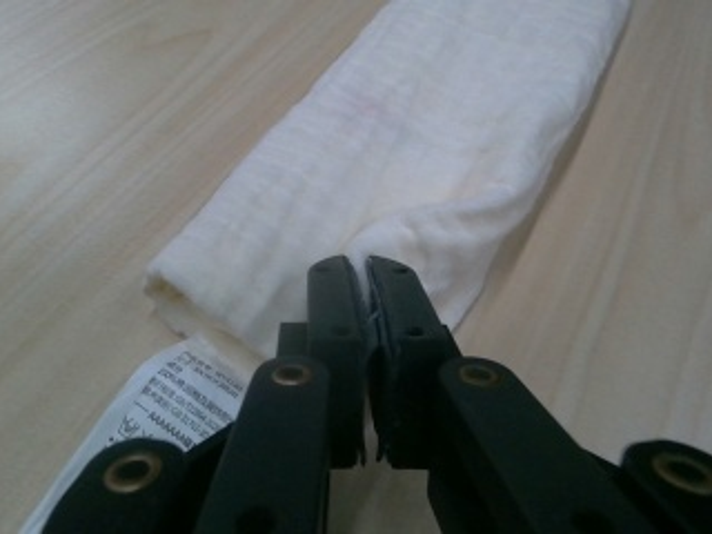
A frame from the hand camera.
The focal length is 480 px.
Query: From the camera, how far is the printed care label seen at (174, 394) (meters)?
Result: ~0.087 m
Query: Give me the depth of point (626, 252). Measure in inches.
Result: ~5.5 in
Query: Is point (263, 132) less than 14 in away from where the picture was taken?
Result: yes
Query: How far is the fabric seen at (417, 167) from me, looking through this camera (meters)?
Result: ~0.132 m
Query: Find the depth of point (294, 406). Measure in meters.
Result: ~0.063 m
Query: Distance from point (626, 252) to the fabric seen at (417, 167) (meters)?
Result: ~0.063 m
